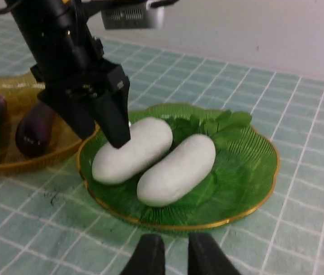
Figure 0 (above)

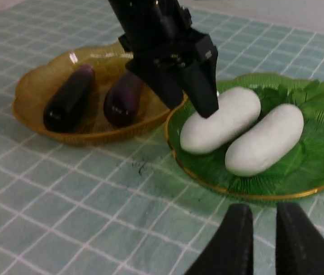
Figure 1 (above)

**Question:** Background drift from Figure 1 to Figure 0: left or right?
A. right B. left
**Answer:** B

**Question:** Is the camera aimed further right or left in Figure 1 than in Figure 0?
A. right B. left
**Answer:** B

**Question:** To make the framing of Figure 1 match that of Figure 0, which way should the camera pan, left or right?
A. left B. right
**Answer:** B

